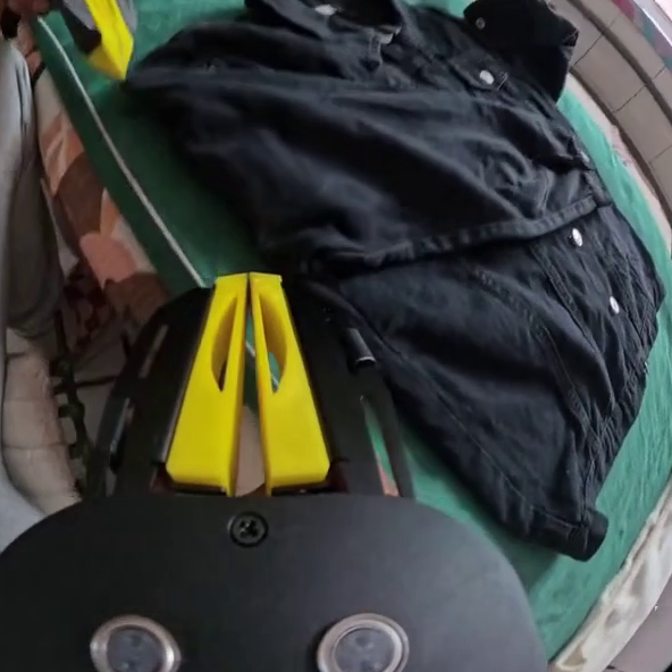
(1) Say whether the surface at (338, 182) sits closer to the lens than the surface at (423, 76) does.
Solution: yes
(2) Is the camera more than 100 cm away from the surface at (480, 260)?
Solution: no
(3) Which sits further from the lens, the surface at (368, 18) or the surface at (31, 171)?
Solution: Looks like the surface at (368, 18).
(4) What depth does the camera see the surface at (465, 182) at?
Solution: 50.9 cm or so.
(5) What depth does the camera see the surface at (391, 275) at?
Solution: 46.3 cm or so.
